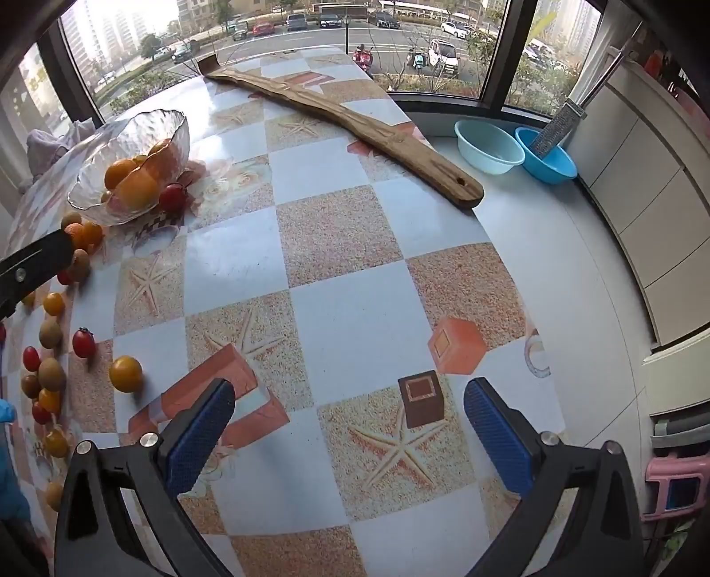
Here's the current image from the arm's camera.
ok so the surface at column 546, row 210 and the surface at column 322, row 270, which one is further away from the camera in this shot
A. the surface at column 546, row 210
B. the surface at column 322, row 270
A
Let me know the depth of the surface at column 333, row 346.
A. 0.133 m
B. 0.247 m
A
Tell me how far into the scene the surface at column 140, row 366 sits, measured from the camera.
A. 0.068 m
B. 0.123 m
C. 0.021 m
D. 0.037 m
B
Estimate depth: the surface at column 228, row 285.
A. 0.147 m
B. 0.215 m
A
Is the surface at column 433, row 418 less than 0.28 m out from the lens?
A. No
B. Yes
B
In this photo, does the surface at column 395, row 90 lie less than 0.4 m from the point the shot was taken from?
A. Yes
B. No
B
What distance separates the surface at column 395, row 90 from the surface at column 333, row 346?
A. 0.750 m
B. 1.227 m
B
